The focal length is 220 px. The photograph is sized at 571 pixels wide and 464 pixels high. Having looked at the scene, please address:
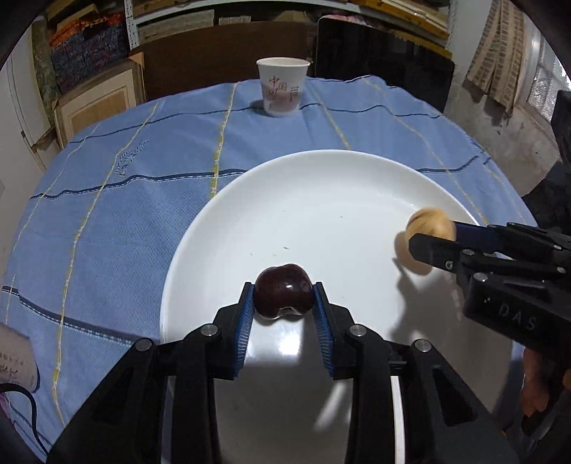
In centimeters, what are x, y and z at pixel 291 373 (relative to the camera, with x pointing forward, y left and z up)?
(10.7, -0.5, -7.9)

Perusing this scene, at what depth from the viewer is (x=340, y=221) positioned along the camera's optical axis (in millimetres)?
167

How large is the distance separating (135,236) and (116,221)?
0.036 metres

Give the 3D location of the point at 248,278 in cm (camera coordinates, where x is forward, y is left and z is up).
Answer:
(13.6, 2.2, -2.7)

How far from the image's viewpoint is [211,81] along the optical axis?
846 mm

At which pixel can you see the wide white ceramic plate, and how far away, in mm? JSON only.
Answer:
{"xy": [302, 213], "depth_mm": 165}

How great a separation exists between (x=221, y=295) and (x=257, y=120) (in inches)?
9.96

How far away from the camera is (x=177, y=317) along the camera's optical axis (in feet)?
0.320

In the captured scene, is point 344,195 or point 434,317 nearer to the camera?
point 434,317

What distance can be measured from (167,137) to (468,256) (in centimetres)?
34.0

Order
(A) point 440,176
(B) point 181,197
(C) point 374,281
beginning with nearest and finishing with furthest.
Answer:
(C) point 374,281
(B) point 181,197
(A) point 440,176

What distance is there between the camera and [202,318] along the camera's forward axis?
0.109 m

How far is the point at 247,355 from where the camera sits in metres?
0.111

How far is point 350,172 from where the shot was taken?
176 millimetres

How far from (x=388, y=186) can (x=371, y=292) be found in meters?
0.097

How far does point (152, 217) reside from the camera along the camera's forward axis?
17.4cm

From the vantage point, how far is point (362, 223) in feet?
0.551

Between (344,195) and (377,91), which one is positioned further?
(377,91)

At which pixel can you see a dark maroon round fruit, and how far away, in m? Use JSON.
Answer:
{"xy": [282, 294], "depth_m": 0.106}
